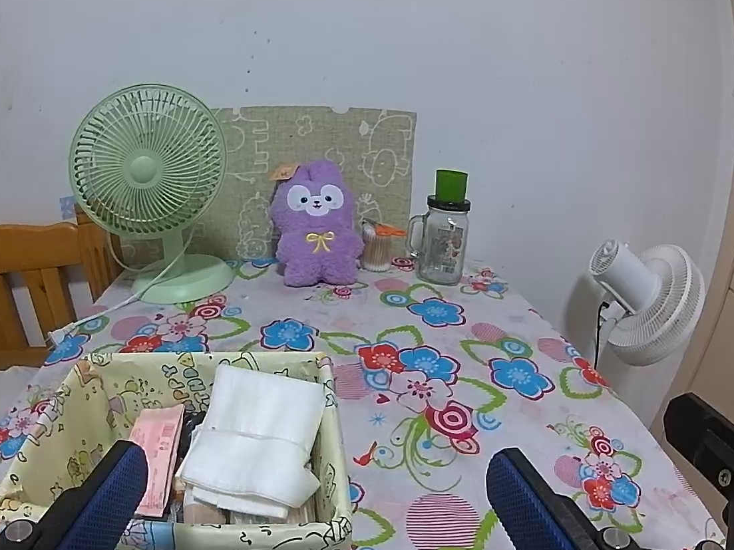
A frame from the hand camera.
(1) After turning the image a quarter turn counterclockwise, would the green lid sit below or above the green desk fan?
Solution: above
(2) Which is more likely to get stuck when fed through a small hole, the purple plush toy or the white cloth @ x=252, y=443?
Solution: the purple plush toy
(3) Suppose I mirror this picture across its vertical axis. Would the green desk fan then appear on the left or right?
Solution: right
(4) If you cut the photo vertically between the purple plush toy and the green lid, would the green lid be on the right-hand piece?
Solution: yes
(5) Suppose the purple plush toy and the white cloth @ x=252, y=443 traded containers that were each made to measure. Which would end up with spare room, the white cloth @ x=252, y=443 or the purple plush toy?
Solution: the white cloth
